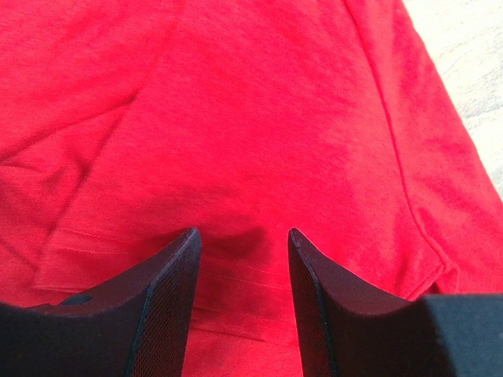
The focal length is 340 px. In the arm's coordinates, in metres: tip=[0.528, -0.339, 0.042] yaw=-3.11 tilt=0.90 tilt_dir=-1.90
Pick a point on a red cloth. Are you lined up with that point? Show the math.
Red cloth: pixel (132, 119)
Spot straight below the gripper: (230, 230)
Offset right in the image ≈ -0.043 m
Offset up in the image ≈ 0.050 m
Image right, in the arm's axes = (cos(yaw), sin(yaw)) = (cos(-3.11), sin(-3.11)) = (-1.000, -0.032)
Image up, in the arm's axes = (-sin(yaw), cos(yaw)) = (0.032, -1.000)
Move = offset right × image right + offset up × image up = -0.043 × (-1.000, -0.032) + 0.050 × (0.032, -1.000) = (0.045, -0.049) m
Target = tip + move = (0.528, -0.339) + (0.045, -0.049) = (0.573, -0.388) m
Distance to move = √(0.045² + (-0.049)²) = 0.067 m
Lined up (within 0.02 m)? 0.067 ≥ 0.02, so no
